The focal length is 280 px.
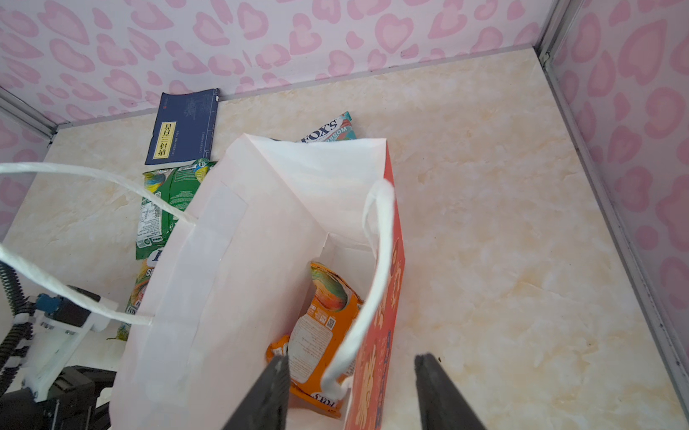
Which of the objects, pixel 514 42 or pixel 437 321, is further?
pixel 514 42

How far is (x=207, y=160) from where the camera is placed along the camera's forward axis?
1.840 ft

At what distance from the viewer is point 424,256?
1.380 ft

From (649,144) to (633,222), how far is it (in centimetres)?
10.8

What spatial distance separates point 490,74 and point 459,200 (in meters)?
0.259

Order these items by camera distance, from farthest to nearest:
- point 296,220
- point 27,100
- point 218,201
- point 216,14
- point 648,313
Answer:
1. point 27,100
2. point 216,14
3. point 648,313
4. point 296,220
5. point 218,201

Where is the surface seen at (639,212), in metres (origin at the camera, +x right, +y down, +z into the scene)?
(0.431, -0.003, 0.403)

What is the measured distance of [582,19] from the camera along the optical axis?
1.536 ft

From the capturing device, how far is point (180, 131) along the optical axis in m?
0.608

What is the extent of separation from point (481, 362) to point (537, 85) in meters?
0.451

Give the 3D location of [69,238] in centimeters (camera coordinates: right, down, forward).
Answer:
(-54.4, 4.2, 57.0)

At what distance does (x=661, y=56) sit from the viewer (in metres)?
0.349

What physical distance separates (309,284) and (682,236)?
0.478m

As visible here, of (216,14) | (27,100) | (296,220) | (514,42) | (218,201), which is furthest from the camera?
(27,100)

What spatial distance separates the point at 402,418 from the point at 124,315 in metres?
0.322

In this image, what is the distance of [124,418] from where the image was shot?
0.159 metres

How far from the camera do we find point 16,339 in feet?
0.886

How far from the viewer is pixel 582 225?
39.3cm

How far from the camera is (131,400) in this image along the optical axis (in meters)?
0.166

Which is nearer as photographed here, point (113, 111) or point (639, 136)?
point (639, 136)

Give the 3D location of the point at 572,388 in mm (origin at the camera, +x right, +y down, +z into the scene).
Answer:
(268, 190, 328)

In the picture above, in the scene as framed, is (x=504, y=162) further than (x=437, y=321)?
Yes

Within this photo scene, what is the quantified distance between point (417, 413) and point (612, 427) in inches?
8.26
